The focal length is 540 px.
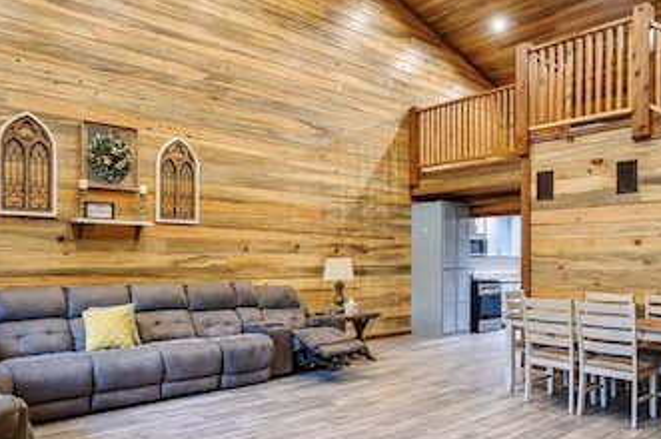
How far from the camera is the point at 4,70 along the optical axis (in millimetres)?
4748

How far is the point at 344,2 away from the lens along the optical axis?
7726mm

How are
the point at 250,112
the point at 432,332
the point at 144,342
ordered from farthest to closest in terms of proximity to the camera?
the point at 432,332
the point at 250,112
the point at 144,342

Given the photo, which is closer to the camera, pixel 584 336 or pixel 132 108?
pixel 584 336

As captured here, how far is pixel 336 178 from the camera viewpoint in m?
7.31

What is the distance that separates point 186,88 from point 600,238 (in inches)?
176

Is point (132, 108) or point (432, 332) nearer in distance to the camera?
point (132, 108)

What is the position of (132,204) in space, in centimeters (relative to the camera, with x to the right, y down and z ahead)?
(-202, -14, 539)

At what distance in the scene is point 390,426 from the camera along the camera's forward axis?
367 cm

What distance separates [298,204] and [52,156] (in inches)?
115

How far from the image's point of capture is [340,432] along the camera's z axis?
11.6 ft

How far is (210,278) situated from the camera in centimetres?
594

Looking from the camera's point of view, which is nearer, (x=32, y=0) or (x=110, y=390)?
(x=110, y=390)

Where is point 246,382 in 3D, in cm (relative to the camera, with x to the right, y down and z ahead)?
(-78, 150, 481)

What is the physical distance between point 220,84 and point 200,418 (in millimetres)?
3809

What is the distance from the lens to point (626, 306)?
3.83 meters

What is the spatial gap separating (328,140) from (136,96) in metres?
2.59

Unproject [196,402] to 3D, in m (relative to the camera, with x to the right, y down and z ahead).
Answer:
(-1.11, 1.50, 4.26)

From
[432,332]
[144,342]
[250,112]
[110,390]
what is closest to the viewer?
[110,390]

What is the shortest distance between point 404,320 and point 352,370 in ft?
8.84

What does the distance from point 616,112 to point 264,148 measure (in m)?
3.66

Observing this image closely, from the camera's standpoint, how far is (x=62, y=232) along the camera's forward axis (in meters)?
4.93

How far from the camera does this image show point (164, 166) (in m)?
5.65
